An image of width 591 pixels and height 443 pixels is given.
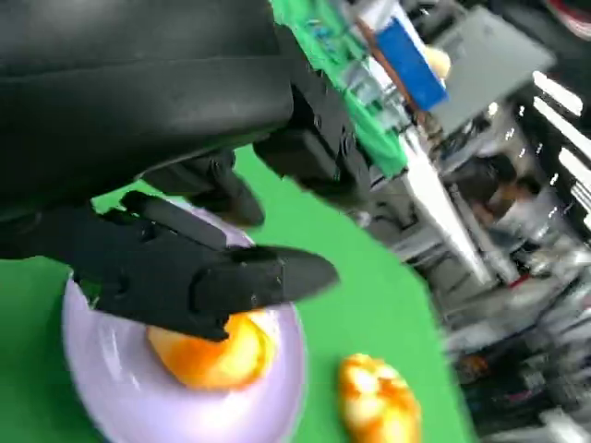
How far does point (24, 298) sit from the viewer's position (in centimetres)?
19.7

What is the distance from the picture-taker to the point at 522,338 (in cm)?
239.8

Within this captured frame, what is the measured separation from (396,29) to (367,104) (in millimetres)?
188

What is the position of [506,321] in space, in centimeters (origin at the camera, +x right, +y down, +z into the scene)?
(136.4, 65.7, 238.8)

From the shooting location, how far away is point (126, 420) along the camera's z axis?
199 mm

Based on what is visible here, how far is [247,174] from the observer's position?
0.46 m

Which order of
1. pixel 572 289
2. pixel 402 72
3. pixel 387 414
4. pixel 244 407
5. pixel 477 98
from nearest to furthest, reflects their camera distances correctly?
pixel 244 407 < pixel 387 414 < pixel 402 72 < pixel 477 98 < pixel 572 289

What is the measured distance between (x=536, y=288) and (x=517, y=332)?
32.4cm

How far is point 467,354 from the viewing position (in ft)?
8.41

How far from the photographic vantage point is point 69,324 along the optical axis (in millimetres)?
194

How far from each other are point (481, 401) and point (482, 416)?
9.1cm

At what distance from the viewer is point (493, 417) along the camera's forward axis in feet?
7.81

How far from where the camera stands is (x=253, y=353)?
245 mm

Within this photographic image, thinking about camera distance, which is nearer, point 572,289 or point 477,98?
point 477,98

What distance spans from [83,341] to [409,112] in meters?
0.95

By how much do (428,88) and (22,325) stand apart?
963mm

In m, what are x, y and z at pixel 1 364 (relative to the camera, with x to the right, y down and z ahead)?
(-0.145, 0.069, 0.174)

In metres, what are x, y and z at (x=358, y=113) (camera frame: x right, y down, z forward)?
(0.137, -0.257, 0.856)

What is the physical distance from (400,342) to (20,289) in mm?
490

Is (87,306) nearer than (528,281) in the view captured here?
Yes

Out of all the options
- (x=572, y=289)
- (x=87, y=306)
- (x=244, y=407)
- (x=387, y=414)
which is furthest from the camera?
(x=572, y=289)

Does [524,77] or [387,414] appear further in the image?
[524,77]

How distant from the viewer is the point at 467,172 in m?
3.04
